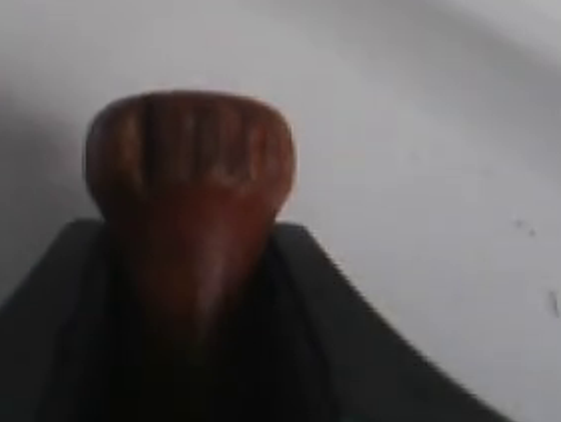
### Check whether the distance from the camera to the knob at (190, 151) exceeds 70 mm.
yes

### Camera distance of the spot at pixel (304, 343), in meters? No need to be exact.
0.09 m

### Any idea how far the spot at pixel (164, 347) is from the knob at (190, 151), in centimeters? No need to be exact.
2 cm

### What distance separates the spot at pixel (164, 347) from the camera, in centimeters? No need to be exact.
9 cm

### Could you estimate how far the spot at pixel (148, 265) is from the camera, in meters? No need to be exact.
0.10 m

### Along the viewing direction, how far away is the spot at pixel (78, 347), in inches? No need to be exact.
3 in

